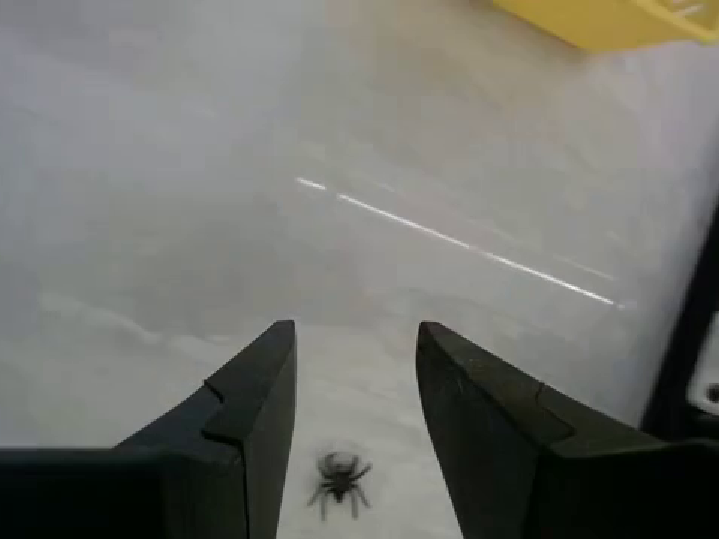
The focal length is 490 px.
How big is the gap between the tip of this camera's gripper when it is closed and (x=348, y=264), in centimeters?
11.7

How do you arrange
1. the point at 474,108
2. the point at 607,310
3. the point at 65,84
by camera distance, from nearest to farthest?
the point at 65,84 → the point at 474,108 → the point at 607,310

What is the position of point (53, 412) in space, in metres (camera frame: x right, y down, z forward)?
(-0.131, 0.061, 0.198)

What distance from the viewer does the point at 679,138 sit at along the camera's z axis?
260 millimetres

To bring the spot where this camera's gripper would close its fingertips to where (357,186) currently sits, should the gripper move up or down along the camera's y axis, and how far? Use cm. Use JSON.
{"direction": "up", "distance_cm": 5.6}

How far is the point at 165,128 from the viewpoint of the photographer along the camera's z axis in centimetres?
20.1

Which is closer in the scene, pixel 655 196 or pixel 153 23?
pixel 153 23

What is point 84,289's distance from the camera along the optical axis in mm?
198

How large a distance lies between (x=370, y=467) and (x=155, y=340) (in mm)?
117

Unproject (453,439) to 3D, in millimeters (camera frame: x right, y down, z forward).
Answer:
(17, 30, 89)

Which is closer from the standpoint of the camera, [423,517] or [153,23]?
[153,23]

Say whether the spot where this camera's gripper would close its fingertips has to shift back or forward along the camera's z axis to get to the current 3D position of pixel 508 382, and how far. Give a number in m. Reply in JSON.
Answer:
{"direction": "back", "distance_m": 0.031}

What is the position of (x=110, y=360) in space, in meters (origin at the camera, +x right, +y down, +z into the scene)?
(-0.107, 0.039, 0.202)

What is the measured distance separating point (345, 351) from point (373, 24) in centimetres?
14.8

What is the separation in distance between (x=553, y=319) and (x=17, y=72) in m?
0.265

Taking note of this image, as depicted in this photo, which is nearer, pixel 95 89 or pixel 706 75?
pixel 95 89

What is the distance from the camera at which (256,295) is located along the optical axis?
21.5 cm

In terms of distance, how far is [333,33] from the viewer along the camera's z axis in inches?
8.47

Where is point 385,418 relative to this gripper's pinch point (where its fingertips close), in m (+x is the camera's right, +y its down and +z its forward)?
(0.010, 0.052, 0.124)

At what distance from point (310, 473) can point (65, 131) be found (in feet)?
0.606

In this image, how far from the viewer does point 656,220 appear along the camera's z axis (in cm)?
26.0

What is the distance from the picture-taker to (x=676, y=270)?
265mm

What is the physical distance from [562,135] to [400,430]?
0.535 ft

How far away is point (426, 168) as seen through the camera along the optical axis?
230 mm

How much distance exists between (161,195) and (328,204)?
7.3cm

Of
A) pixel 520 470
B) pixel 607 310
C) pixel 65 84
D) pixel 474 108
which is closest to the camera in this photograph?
pixel 520 470

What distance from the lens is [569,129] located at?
0.807ft
